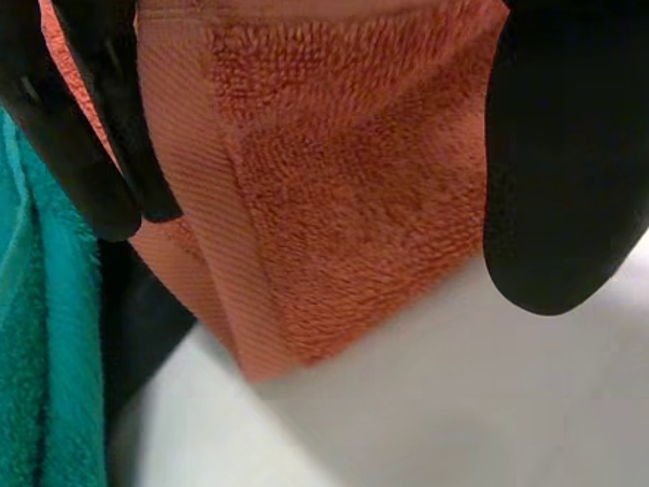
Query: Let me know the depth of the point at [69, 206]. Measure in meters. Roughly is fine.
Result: 0.19 meters
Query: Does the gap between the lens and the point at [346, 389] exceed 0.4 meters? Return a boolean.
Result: false
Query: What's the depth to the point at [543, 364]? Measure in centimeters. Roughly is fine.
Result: 13 centimeters
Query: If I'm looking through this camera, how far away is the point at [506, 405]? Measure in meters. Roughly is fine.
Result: 0.13 meters
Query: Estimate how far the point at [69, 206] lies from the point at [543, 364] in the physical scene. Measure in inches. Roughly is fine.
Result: 6 inches
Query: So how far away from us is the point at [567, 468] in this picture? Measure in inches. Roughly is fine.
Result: 5 inches
